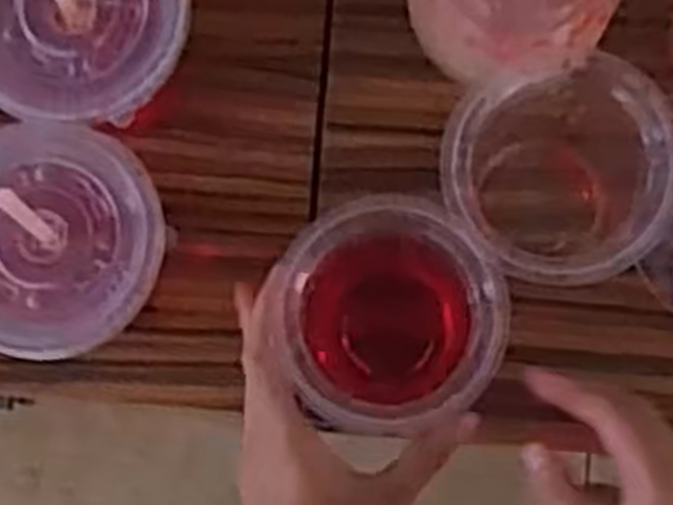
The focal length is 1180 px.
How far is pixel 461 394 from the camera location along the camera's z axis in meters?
0.449

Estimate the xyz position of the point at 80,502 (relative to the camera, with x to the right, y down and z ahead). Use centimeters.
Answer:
(-25.8, 25.2, 116.9)

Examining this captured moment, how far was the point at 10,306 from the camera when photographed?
0.457 m

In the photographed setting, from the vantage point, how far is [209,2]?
575mm

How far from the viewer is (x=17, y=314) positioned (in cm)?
45.7

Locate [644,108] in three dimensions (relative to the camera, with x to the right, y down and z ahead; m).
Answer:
(0.114, -0.053, 0.448)

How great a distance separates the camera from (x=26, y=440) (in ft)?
3.790

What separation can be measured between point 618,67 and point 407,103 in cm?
13.1

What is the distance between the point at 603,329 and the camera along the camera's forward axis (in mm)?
519

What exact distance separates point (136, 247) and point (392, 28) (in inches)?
7.24

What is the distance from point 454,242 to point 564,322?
0.317ft

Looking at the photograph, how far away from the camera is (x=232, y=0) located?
0.579m

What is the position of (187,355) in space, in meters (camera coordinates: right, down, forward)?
(-0.072, 0.050, 0.562)

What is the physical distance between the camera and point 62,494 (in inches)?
45.91

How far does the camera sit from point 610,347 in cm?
51.4
